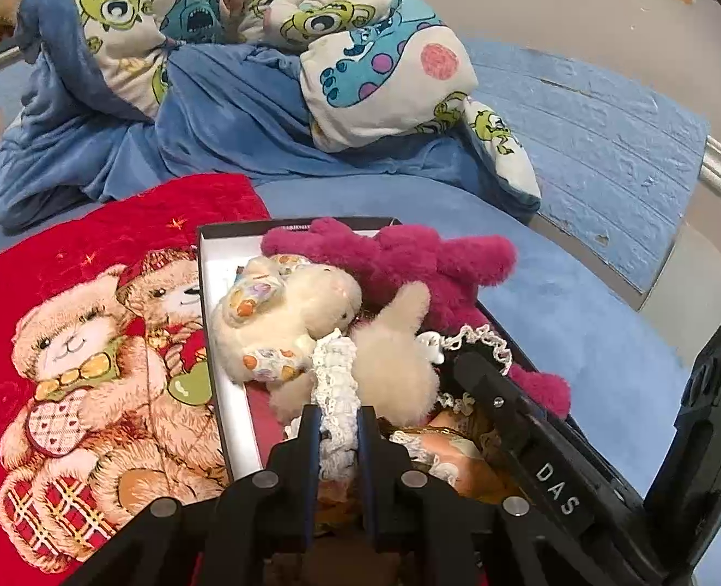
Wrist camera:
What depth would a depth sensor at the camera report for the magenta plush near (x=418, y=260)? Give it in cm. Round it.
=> Maybe 21 centimeters.
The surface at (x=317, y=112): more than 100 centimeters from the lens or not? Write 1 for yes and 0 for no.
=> 0
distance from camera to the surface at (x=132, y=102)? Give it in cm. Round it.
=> Roughly 42 centimeters.
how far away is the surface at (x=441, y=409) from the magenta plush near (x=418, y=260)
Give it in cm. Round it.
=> I'd say 9 centimeters.
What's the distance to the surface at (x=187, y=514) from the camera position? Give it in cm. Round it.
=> Around 6 centimeters.
